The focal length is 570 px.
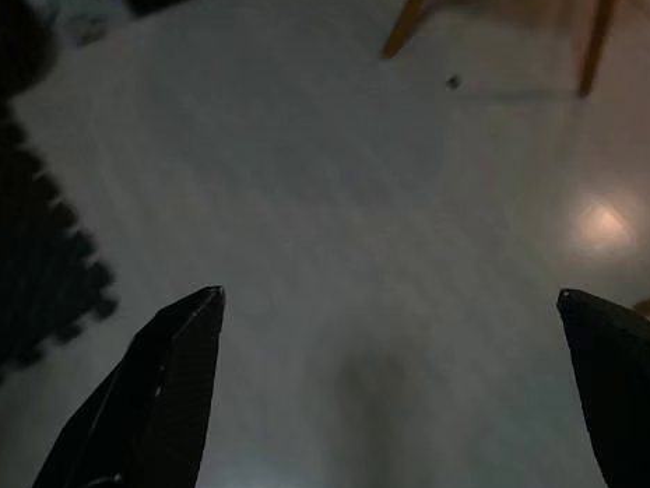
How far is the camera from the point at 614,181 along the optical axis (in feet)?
2.83

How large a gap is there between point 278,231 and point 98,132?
0.32m

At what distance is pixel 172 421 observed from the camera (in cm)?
8.0

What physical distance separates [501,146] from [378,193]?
0.22m

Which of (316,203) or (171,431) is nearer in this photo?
(171,431)

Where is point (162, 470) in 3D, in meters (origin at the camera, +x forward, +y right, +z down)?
(0.076, -0.021, 0.030)

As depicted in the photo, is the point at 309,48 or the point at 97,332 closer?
the point at 97,332

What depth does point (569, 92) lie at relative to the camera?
93.1 cm

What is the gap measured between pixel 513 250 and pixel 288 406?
38.7 centimetres

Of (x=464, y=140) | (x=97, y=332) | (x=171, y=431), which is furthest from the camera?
(x=464, y=140)

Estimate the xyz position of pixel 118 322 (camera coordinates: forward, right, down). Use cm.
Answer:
(76.4, -27.3, 10.4)

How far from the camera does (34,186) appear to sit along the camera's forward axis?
837mm

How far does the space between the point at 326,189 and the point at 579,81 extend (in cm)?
48.1

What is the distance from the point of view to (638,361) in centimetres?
8.1

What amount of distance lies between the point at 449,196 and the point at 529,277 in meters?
0.17

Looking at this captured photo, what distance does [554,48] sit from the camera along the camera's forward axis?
97.4 centimetres

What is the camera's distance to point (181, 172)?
854 mm

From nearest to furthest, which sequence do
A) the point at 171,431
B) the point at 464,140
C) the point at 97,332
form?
the point at 171,431
the point at 97,332
the point at 464,140

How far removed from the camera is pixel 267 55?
3.097 ft

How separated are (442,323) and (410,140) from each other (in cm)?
29.3

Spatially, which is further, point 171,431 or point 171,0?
point 171,0

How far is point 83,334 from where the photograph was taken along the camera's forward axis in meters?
0.76

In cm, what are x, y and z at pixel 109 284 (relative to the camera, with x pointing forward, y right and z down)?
(78.5, -29.3, 5.5)
